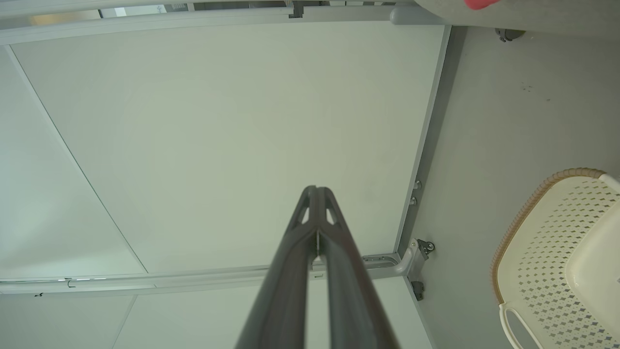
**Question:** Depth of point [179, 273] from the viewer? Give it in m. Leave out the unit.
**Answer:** 1.106

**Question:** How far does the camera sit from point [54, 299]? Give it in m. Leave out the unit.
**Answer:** 0.985

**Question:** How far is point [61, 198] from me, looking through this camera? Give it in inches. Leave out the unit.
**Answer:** 33.2

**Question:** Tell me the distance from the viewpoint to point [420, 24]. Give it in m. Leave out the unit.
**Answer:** 0.633

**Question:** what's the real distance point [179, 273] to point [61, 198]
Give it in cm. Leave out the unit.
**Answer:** 55.3

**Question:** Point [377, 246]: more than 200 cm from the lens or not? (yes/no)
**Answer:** No

